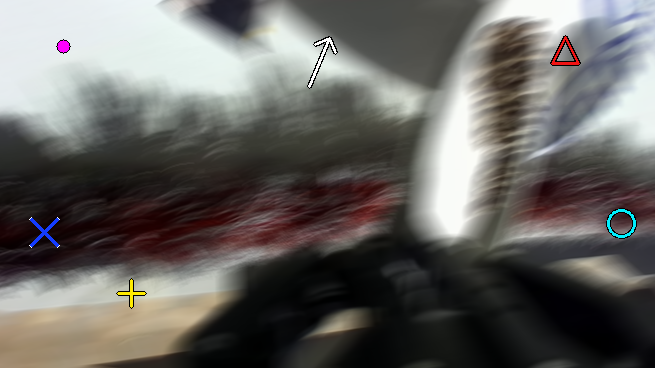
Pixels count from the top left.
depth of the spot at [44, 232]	25.9 cm
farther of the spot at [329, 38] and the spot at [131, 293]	the spot at [131, 293]
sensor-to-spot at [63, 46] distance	21.7 cm
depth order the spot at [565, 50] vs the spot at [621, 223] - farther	the spot at [621, 223]
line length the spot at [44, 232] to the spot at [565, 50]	41.8 cm
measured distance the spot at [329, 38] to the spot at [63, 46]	15.9 cm
